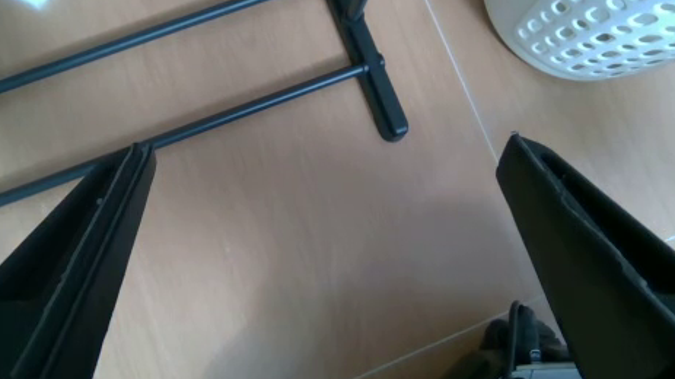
1. what is distance of pixel x=24, y=44 to the camera
Round it.
Approx. 69 cm
2. I need to know if pixel x=274, y=88 is closer than 42 cm to the camera.
No
3. What depth does the camera see pixel x=245, y=231 at? Round it.
Approx. 71 cm
4. Depth of pixel x=165, y=21 from the viewer? Round it.
Approx. 73 cm
5. Say the depth of pixel x=321, y=216. Round it.
Approx. 74 cm
6. Determine whether pixel x=233, y=59 is positioned at a distance of less than 100 cm from the camera.
Yes
7. the depth at pixel x=506, y=295? Round it.
Approx. 77 cm
